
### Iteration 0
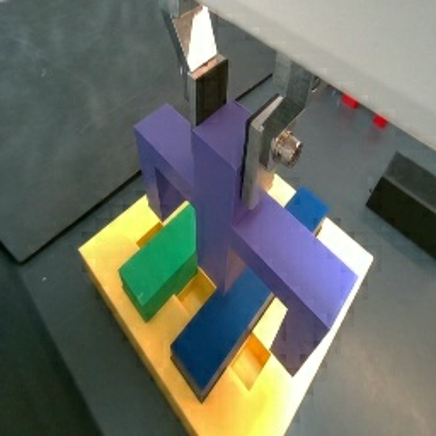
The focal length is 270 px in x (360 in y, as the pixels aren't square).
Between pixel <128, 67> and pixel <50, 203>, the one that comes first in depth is pixel <50, 203>.
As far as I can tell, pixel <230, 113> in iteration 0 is 0.151 m from the camera.

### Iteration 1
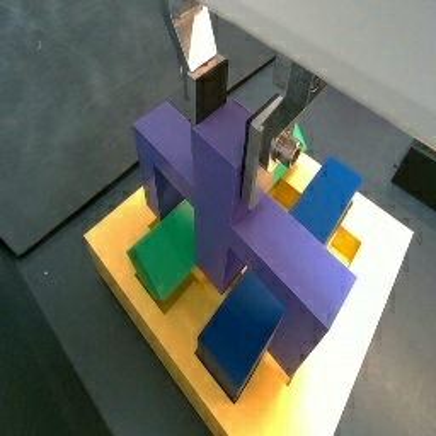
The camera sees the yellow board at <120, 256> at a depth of 0.238 m.
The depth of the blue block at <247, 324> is 0.183 m.
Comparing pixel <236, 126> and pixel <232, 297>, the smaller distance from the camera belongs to pixel <236, 126>.

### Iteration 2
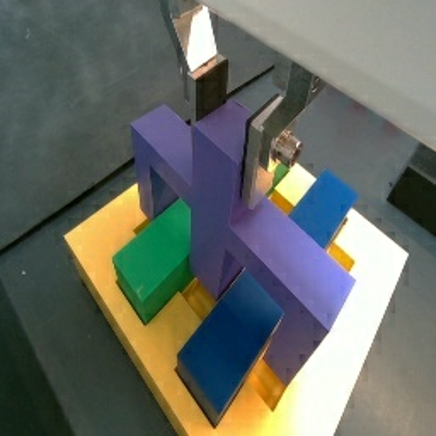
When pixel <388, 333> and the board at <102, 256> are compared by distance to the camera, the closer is the board at <102, 256>.
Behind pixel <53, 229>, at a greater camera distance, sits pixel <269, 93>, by 0.192 m.
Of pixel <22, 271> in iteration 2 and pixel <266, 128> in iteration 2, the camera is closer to pixel <266, 128> in iteration 2.
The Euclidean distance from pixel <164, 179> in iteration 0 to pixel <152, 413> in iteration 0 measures 0.170 m.
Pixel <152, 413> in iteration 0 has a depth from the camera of 0.256 m.
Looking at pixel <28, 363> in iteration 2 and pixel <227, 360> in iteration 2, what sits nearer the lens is pixel <227, 360> in iteration 2.
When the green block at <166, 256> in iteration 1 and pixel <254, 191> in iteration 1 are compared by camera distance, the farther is the green block at <166, 256> in iteration 1.
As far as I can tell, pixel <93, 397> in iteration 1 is 0.229 m from the camera.
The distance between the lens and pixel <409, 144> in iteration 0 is 0.500 m.
